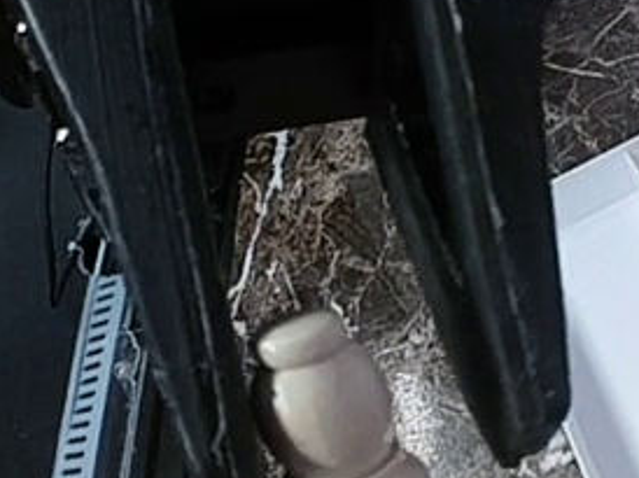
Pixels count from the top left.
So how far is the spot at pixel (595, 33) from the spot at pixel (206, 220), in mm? I'd say 456 millimetres.
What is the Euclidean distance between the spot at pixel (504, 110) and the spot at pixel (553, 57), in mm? 432 millimetres
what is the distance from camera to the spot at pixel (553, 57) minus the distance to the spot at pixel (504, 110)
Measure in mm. 400 millimetres more distance.
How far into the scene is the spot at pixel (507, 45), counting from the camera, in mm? Maybe 77 millimetres.
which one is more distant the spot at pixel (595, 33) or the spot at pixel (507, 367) That's the spot at pixel (595, 33).
